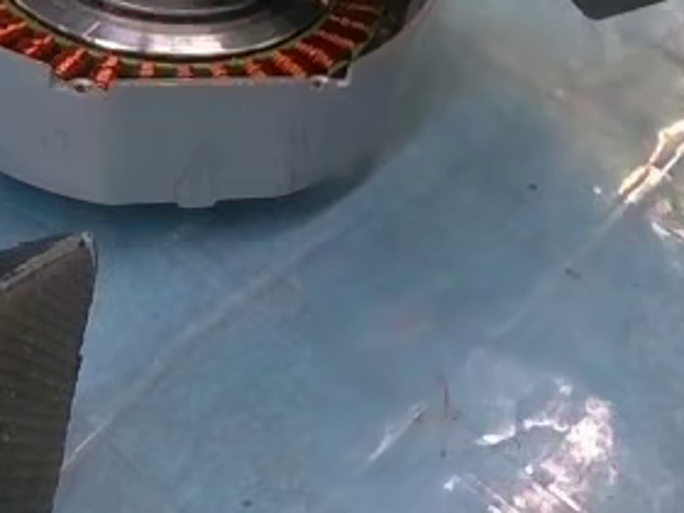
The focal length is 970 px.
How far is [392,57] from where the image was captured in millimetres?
148

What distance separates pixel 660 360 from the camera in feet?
0.493

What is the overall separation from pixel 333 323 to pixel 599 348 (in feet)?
0.136

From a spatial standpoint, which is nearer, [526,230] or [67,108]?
[67,108]

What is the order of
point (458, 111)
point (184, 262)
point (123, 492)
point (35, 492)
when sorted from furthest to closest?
point (458, 111) > point (184, 262) > point (123, 492) > point (35, 492)

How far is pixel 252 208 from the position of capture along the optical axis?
15.8 cm

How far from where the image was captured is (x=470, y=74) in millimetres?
191

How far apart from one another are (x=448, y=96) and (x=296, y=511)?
9.3 centimetres

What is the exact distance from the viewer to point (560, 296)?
15.4cm

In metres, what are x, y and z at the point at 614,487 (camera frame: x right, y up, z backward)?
(0.037, -0.031, -0.134)

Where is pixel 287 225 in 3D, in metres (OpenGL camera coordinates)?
(-0.009, 0.005, -0.156)

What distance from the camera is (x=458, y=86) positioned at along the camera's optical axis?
7.40 inches

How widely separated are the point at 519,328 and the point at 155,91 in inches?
2.55

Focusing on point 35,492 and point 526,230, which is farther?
point 526,230

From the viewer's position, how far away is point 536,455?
0.135 m

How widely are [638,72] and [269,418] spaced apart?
119mm

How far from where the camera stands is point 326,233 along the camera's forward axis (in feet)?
0.509

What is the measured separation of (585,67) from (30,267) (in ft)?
0.477

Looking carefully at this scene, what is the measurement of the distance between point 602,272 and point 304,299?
0.051 m

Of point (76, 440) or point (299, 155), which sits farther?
point (299, 155)

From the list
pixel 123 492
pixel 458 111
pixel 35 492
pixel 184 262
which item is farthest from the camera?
pixel 458 111

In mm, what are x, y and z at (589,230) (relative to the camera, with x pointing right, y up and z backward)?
(42, 4, -166)

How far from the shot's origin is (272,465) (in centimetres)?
12.5
